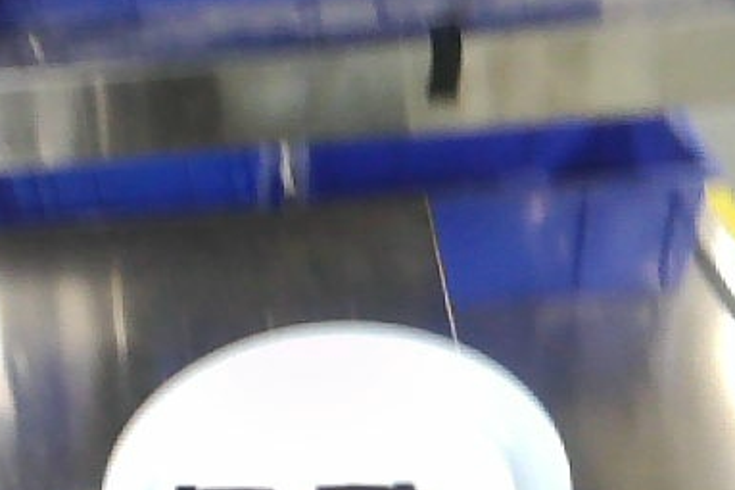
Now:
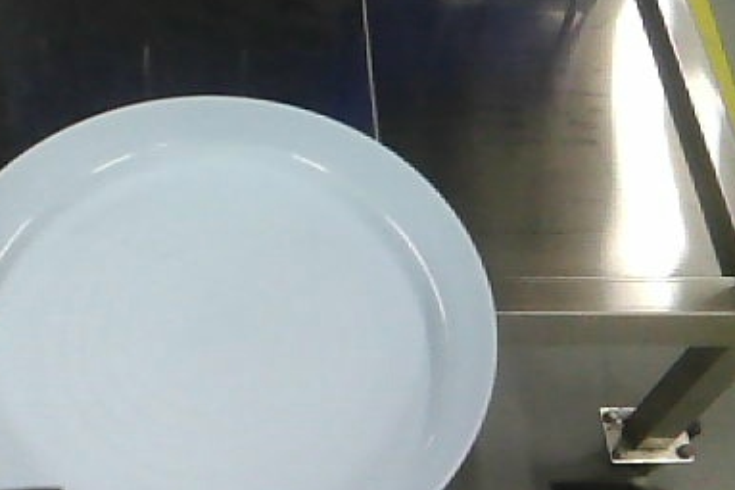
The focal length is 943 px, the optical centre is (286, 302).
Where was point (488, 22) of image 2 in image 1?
[582, 328]
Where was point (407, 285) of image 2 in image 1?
[496, 455]
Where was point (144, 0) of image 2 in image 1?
[272, 287]
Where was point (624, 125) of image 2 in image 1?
[732, 403]
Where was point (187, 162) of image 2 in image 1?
[311, 385]
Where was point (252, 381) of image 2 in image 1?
out of view
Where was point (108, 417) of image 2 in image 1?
out of view
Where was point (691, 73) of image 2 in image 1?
out of view
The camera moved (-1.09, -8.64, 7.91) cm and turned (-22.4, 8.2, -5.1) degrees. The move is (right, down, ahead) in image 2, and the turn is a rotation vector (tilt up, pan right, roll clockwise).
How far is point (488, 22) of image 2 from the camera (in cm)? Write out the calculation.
In image 1: (582, 328)
Lens distortion: small
Corrected for the turn = (582, 328) rotated by (22.4, -8.2, 5.1) degrees = (465, -29)
Shift in y = -29 - 22 = -51 px
Pixels from centre = -29 - 302 = -331 px
Depth = (focal length · move down - pixels from centre · move ahead) / shift = (943 · (-8.64) - (-331) · 7.91) / (-51) = (-8147.52 - (-2618.21)) / (-51) = -5529.31 / (-51) = 108.4 cm
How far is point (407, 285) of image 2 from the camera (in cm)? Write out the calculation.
In image 1: (496, 455)
Lens distortion: small
Corrected for the turn = (496, 455) rotated by (22.4, -8.2, 5.1) degrees = (360, 94)
Shift in y = 94 - 285 = -191 px
Pixels from centre = 94 - 302 = -208 px
Depth = (focal length · move down - pixels from centre · move ahead) / shift = (943 · (-8.64) - (-208) · 7.91) / (-191) = (-8147.52 - (-1645.28)) / (-191) = -6502.24 / (-191) = 34.0 cm
